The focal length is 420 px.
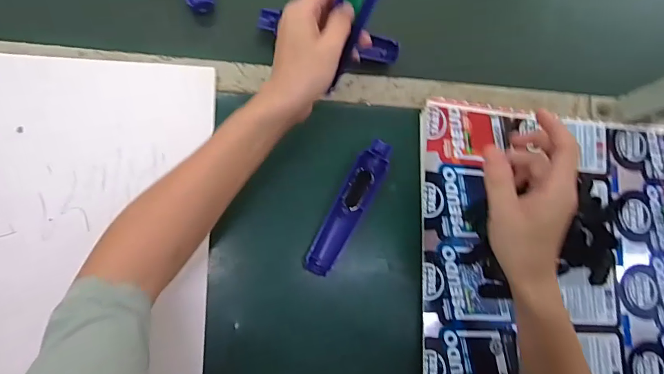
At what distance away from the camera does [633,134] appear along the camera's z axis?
1.840 feet

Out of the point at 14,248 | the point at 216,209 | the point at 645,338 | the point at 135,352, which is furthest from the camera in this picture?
the point at 645,338

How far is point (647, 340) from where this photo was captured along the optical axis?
522 millimetres

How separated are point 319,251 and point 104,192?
241 mm

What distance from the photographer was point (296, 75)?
14.60 inches

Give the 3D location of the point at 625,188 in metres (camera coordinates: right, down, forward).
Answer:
(0.387, 0.001, 0.550)

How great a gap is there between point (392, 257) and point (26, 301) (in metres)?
0.390

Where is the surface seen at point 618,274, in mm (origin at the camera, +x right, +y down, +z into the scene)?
(363, 111, 530)

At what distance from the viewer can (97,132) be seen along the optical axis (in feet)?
1.487

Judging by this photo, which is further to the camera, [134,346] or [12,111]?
[12,111]

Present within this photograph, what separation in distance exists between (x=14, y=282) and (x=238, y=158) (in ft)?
0.893

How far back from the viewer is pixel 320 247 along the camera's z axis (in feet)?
1.554

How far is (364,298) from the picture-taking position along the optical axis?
489mm

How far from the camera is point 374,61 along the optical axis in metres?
0.527

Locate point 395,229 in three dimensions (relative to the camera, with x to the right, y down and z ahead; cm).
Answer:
(7.6, 5.1, 49.7)

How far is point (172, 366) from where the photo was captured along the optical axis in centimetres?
42.8

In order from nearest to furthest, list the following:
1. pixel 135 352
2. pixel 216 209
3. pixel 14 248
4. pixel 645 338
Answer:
1. pixel 135 352
2. pixel 216 209
3. pixel 14 248
4. pixel 645 338

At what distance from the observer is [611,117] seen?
56.5 cm

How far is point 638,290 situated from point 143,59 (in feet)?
2.193

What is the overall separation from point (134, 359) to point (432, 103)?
1.345 feet

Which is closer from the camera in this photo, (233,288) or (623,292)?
(233,288)

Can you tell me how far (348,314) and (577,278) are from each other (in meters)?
0.288

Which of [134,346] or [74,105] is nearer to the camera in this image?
[134,346]
